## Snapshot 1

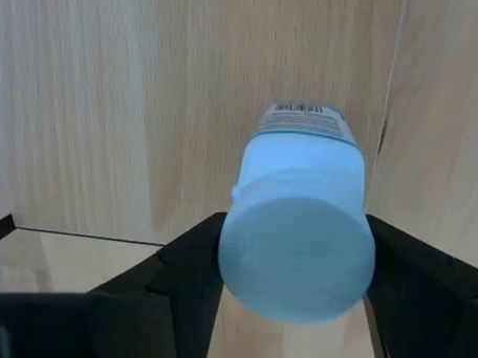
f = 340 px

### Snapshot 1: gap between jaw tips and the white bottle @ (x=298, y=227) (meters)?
0.032 m.

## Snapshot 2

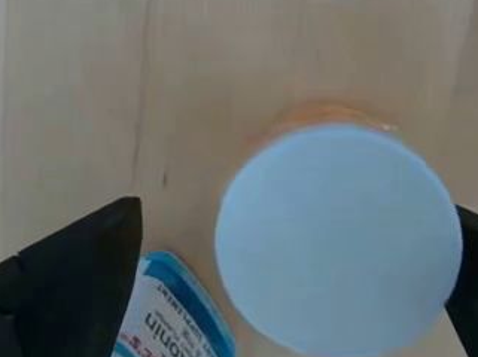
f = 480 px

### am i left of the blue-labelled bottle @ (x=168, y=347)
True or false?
False.

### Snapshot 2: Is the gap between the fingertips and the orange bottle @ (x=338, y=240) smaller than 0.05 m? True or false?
True.

